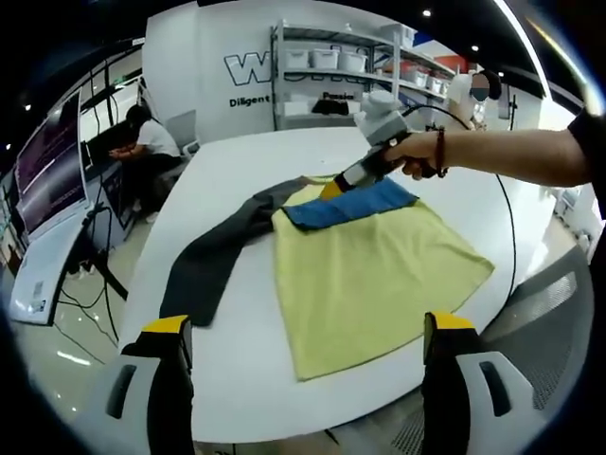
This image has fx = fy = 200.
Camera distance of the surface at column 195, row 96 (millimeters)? Close to 1768 millimeters.
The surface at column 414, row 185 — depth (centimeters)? I'd say 50.6 centimeters.
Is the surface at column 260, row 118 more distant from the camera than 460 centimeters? No.
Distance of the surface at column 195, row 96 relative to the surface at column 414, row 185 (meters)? About 2.558 meters apart.
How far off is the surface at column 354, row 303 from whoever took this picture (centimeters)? The depth is 23.9 centimeters.
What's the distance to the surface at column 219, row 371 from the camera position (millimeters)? It's about 168 millimeters away.
